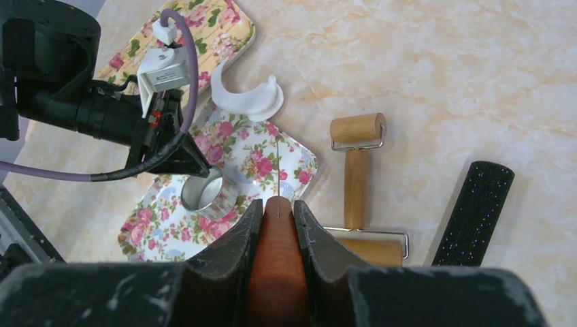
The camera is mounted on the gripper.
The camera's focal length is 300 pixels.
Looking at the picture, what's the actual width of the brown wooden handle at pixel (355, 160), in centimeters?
2.4

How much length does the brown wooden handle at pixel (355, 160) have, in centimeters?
8.8

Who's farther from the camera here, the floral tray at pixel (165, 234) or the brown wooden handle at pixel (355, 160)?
floral tray

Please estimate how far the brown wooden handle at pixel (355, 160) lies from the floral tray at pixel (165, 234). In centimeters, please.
30.9

